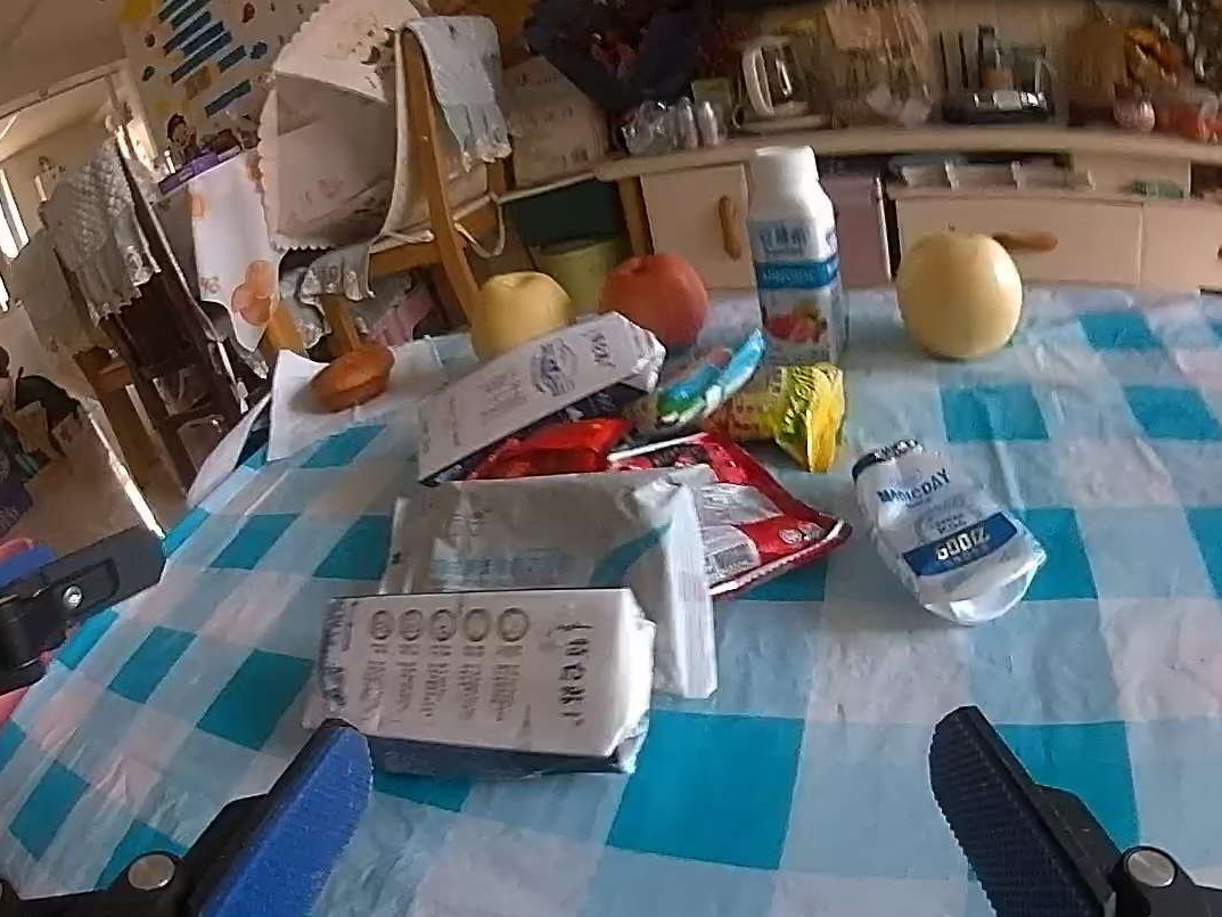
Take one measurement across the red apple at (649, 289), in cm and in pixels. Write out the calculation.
Real span ~ 7.5 cm
Endpoints: (616, 267), (706, 326)
Apparent span = sqrt((706 - 616)**2 + (326 - 267)**2) = 108 px
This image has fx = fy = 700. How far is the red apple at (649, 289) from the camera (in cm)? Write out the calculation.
Depth = focal length * real span / apparent span = 700 * 7.5 / 108 = 48.6 cm
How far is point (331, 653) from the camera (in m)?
0.24
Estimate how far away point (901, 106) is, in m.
1.18
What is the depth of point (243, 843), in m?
0.07
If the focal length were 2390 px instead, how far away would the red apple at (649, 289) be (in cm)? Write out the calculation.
Depth = focal length * real span / apparent span = 2390 * 7.5 / 108 = 166.0 cm
